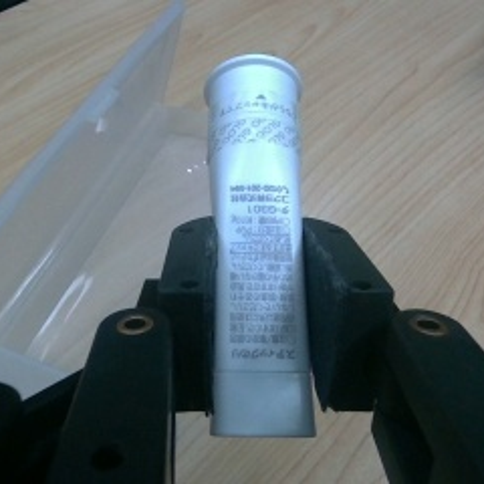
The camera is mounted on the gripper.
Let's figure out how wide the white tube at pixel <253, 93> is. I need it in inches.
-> 0.7 in.
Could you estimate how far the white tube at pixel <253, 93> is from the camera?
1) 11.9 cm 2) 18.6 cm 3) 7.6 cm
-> 1
